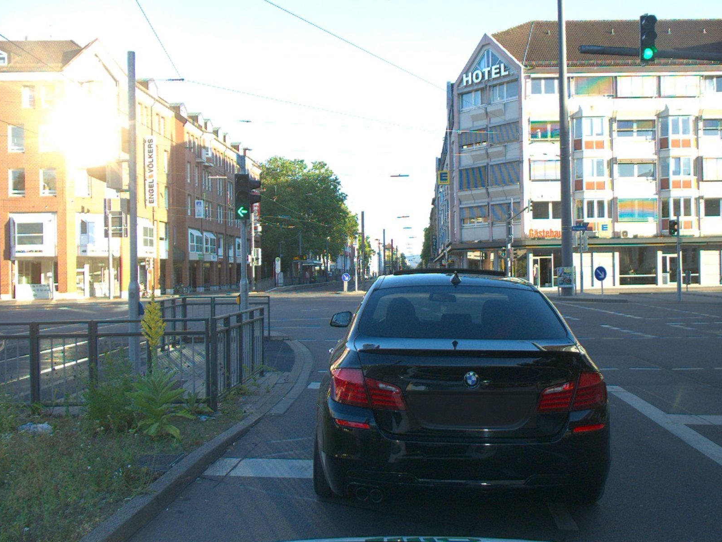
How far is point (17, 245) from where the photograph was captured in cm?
5688

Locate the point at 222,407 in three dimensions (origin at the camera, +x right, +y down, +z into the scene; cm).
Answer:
(-150, 141, 798)

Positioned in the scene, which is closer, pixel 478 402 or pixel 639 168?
pixel 478 402

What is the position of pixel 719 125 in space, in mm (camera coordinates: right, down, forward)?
(28129, -10851, 56282)

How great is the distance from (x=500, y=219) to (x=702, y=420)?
51188 millimetres

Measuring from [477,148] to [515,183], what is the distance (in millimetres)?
5244

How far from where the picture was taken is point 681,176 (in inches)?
2197

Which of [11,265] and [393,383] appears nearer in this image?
[393,383]

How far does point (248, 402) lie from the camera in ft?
26.8

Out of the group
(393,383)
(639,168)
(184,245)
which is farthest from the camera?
(184,245)

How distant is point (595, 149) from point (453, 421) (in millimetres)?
55849

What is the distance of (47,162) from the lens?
188 ft

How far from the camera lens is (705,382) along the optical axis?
9.91 metres

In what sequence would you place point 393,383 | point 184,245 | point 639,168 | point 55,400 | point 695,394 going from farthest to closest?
1. point 184,245
2. point 639,168
3. point 695,394
4. point 55,400
5. point 393,383

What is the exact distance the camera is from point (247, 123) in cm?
2468

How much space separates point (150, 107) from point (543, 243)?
36.4 metres

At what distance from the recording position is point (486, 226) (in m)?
58.8

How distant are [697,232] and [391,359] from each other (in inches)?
2299

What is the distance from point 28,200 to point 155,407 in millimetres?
56575

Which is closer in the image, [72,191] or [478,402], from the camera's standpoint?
[478,402]

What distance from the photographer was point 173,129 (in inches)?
2958

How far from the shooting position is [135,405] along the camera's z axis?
22.8 feet

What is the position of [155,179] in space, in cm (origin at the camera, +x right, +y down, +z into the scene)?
(-1790, -755, 6390)
